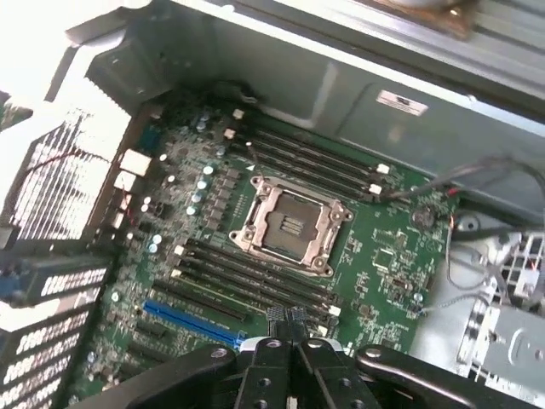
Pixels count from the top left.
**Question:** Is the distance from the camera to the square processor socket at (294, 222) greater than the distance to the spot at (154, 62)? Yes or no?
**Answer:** yes

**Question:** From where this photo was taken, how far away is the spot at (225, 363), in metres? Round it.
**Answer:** 0.09

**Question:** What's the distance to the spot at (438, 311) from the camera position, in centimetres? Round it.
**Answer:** 32

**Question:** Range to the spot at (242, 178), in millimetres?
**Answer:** 324

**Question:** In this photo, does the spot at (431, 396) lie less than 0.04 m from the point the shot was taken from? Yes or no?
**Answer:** no

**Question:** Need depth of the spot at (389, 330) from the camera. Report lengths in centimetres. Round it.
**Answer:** 31

